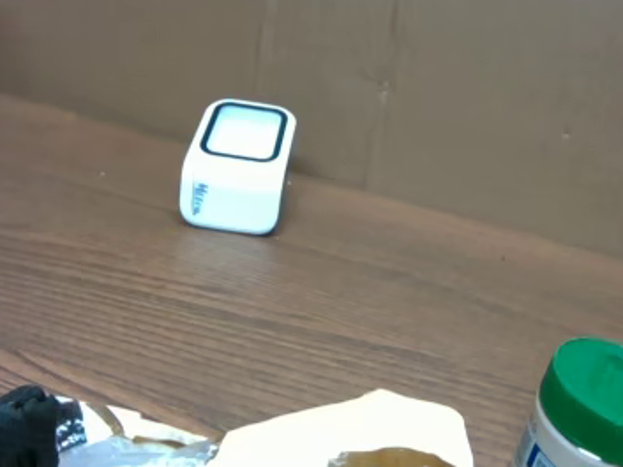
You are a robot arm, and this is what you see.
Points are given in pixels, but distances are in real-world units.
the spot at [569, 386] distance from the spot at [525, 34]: 38 cm.
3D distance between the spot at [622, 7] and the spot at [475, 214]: 24 cm.
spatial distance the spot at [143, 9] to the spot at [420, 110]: 35 cm.
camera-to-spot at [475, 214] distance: 61 cm.
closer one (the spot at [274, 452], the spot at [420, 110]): The spot at [274, 452].
